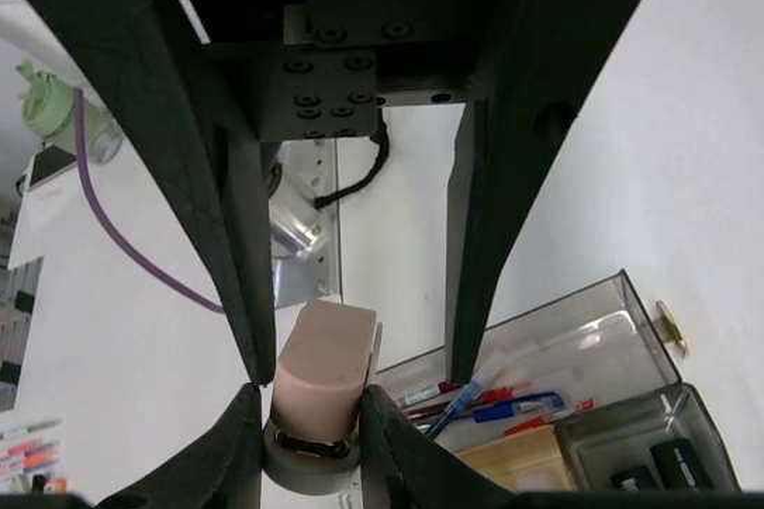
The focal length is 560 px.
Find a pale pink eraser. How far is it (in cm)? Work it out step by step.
Location: (324, 359)
Edges: (277, 363), (364, 380)
Apparent size = sqrt((364 - 277)^2 + (380 - 363)^2) = 89 px
Real size ≈ 2.1 cm
Distance = focal length * real size / apparent size = 560 * 2.1 / 89 = 13.2 cm
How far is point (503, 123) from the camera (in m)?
0.110
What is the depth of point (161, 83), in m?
0.106
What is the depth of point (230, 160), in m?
0.135
